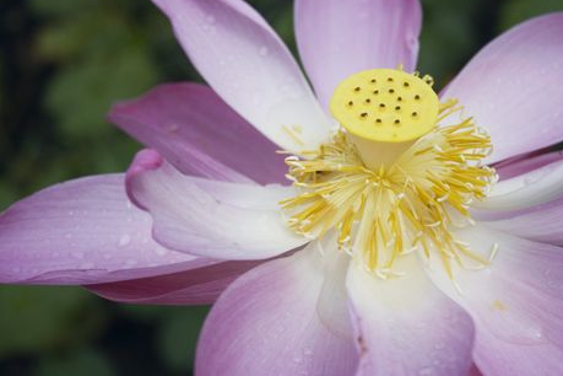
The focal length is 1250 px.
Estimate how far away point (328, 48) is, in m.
0.409
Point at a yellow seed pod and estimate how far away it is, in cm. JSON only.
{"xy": [385, 105], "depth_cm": 36.5}
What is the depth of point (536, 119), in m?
0.391
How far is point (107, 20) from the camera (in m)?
0.586
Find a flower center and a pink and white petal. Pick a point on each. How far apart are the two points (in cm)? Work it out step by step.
Flower center: pixel (391, 172), depth ≈ 37.6 cm
Pink and white petal: pixel (547, 79), depth ≈ 39.8 cm
Gap in the image plane ≈ 5.9 cm
Depth gap = 39.8 - 37.6 = 2.2 cm
Total distance = √(gap in the image plane² + depth gap²) = √(5.9² + 2.2²) = 6.3 cm
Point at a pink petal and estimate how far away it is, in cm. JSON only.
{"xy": [210, 211], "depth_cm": 33.5}
